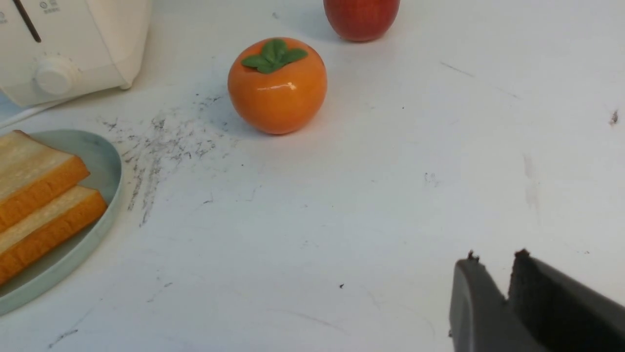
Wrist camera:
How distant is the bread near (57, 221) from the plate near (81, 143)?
~12.4 centimetres
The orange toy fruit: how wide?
~8.2 centimetres
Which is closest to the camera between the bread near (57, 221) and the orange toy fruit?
The bread
